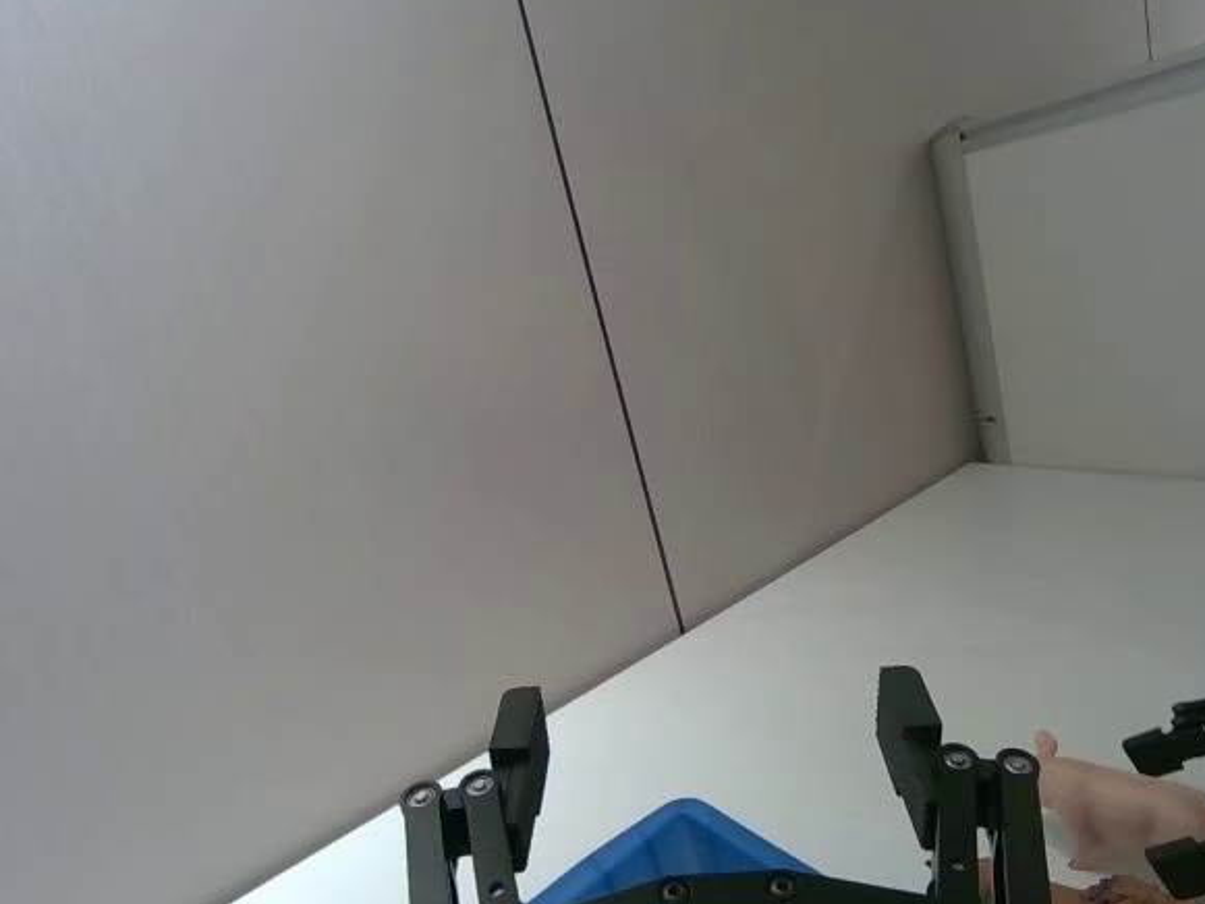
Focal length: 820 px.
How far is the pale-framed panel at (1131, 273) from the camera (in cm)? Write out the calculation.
Physical span ~ 33.2 cm
Endpoints: (1131, 81), (1131, 471)
Span in pixels = 471 - 81 = 390 px
Depth = focal length * physical span / span in pixels = 820 * 33.2 / 390 = 69.8 cm
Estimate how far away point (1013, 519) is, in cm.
71.3
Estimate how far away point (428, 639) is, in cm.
54.2
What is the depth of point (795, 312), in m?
0.71
